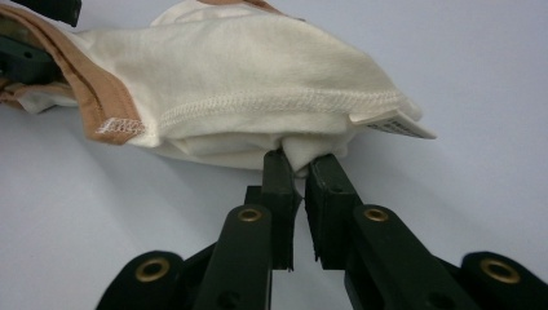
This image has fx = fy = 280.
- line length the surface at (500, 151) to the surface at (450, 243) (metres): 0.062
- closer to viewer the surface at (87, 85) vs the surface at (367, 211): surface at (367, 211)
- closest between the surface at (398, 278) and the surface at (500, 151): surface at (398, 278)
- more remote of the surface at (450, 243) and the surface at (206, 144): surface at (450, 243)
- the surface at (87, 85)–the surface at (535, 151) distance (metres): 0.216
